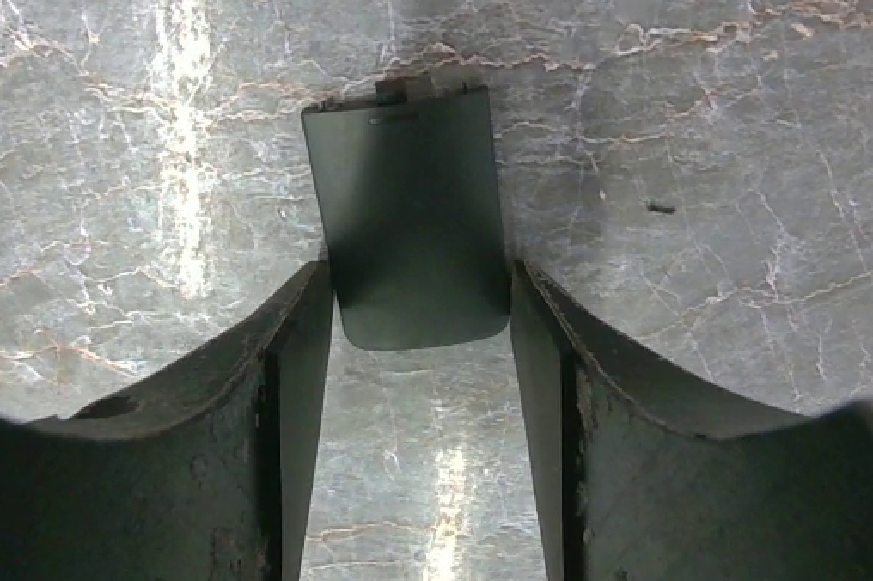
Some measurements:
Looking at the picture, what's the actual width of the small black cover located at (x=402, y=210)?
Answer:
3.7 centimeters
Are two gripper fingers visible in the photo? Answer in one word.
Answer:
Yes
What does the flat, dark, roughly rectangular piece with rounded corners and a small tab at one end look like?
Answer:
It looks like a small cover, such as one for a battery compartment.
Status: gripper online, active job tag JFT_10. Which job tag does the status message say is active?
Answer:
The active job tag is JFT_10.
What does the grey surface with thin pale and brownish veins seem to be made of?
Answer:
Marble or similar stone
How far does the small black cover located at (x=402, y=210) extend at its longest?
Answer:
5.9 centimeters
